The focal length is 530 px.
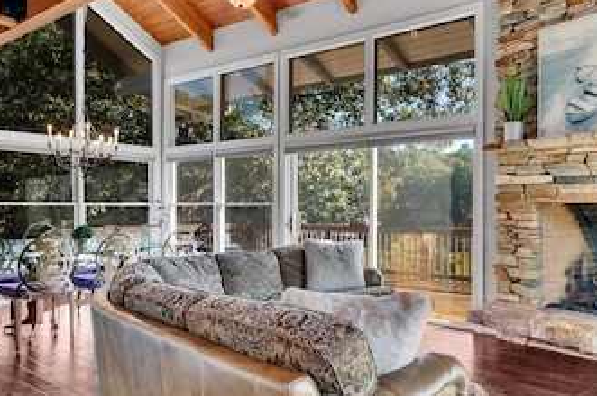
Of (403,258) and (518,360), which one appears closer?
(518,360)

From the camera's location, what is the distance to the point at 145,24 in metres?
8.24

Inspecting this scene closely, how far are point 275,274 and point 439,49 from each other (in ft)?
9.69

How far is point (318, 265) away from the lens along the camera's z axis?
190 inches

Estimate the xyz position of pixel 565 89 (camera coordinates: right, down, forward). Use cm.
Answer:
(225, -92, 433)

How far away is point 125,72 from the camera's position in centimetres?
816

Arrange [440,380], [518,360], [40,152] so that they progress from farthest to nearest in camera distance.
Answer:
[40,152], [518,360], [440,380]

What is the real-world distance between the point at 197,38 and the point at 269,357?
22.1 ft

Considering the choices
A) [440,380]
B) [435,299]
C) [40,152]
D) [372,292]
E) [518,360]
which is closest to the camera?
[440,380]

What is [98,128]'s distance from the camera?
7.73m

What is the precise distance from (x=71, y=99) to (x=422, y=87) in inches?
187

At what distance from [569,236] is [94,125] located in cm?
623

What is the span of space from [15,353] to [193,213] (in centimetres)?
384

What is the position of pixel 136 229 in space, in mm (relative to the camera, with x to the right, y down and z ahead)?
(-2329, 461, 7890)

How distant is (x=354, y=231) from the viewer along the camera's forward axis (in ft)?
20.2

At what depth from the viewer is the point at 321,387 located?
156cm

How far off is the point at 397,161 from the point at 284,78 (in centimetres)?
202

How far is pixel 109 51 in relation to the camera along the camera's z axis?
795cm

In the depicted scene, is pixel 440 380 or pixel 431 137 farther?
pixel 431 137

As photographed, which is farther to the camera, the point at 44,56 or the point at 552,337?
the point at 44,56

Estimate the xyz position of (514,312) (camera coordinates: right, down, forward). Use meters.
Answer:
(1.90, 1.00, 4.52)

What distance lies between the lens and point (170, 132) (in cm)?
838

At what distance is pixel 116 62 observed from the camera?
26.4ft
